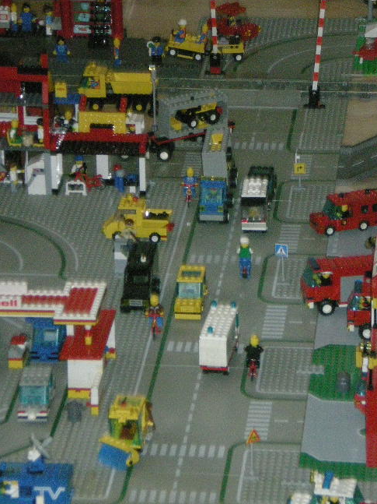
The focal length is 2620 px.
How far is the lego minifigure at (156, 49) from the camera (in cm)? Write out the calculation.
Endpoints: (154, 36), (157, 65)
True size: about 4.4 cm
Size in the image = sqrt((157 - 154)^2 + (65 - 36)^2) = 29 px
Depth = focal length * true size / size in the image = 2620 * 4.4 / 29 = 397.5 cm
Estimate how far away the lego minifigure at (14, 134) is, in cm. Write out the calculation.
Endpoints: (12, 120), (15, 145)
True size: about 3.4 cm
Size in the image = sqrt((15 - 12)^2 + (145 - 120)^2) = 25 px
Depth = focal length * true size / size in the image = 2620 * 3.4 / 25 = 356.3 cm
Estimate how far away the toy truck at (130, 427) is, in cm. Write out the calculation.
Endpoints: (138, 395), (117, 469)
True size: about 8.3 cm
Size in the image = sqrt((138 - 117)^2 + (469 - 395)^2) = 77 px
Depth = focal length * true size / size in the image = 2620 * 8.3 / 77 = 282.4 cm
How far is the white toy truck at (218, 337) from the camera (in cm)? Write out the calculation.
Endpoints: (221, 302), (216, 372)
True size: about 8.1 cm
Size in the image = sqrt((221 - 216)^2 + (372 - 302)^2) = 70 px
Depth = focal length * true size / size in the image = 2620 * 8.1 / 70 = 303.2 cm
